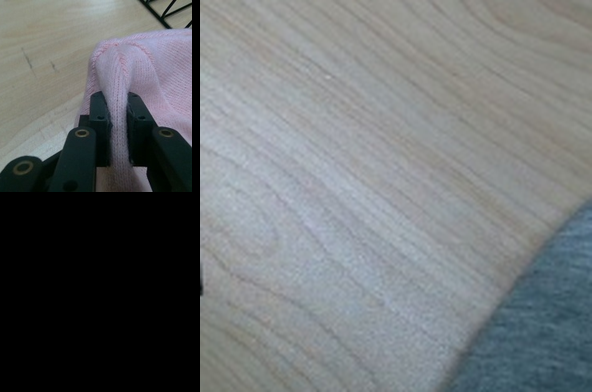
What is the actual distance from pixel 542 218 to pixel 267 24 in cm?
9.5

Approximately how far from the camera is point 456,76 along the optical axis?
0.503ft

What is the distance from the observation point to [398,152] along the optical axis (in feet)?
0.468

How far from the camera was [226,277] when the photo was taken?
0.127 m

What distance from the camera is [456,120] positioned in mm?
147

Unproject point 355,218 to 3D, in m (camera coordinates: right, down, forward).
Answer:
(-0.010, 0.005, 0.135)

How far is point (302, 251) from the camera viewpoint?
0.429 feet

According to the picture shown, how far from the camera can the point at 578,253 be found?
12.7cm

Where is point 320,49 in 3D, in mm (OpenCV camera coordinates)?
(-22, -42, 155)

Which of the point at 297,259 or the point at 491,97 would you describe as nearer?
the point at 297,259

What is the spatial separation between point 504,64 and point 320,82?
0.171 ft

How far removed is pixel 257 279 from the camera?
0.127 metres

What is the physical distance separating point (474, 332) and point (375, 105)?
0.209 ft

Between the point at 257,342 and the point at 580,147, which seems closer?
the point at 257,342

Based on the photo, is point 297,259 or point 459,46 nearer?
point 297,259

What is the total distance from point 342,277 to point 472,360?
3.4cm

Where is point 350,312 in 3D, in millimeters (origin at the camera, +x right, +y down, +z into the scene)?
(-11, 26, 126)

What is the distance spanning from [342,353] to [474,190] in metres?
0.050

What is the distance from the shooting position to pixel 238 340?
122 millimetres

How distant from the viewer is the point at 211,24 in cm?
15.6
